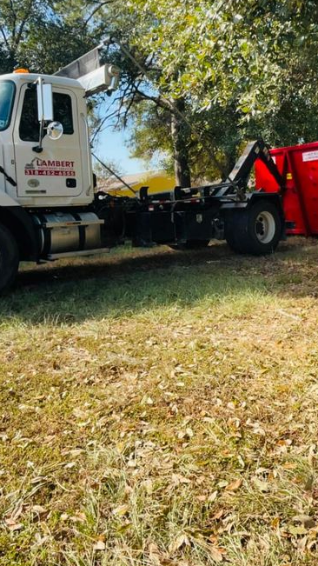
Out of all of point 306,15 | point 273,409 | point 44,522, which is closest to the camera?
point 44,522

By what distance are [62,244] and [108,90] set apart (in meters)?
2.57

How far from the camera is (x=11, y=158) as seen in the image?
6.56 metres

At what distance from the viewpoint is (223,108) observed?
15.3 m

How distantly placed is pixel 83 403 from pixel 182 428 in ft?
2.62

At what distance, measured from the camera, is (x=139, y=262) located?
9.64 meters

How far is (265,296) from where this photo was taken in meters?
5.82

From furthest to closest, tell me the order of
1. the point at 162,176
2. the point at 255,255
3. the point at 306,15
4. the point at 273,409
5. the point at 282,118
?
the point at 162,176
the point at 282,118
the point at 255,255
the point at 306,15
the point at 273,409

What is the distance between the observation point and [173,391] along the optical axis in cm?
345

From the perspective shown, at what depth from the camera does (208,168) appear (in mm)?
25732

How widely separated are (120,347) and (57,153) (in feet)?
12.7

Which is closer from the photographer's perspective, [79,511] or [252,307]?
[79,511]

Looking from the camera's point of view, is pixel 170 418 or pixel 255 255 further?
pixel 255 255

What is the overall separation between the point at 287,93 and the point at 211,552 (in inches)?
568

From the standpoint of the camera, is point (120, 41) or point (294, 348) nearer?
point (294, 348)

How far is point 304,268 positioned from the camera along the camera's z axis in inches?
302

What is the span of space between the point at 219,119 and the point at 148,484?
15.6 m

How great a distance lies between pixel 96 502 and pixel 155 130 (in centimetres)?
2093

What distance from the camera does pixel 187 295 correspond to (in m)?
6.14

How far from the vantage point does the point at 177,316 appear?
206 inches

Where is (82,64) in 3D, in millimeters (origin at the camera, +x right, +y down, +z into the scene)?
(-1304, -3766, 7531)

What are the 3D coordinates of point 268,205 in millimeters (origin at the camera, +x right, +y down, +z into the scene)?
(2392, -1715, 9636)

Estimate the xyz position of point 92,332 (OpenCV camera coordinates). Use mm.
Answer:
(-680, 489, 4885)
